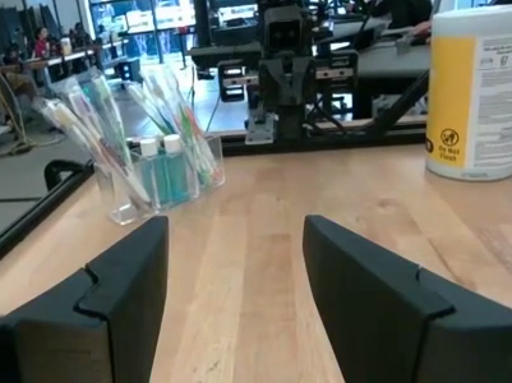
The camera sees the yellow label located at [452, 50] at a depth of fifty centimetres.
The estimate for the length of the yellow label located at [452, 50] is sixteen centimetres.
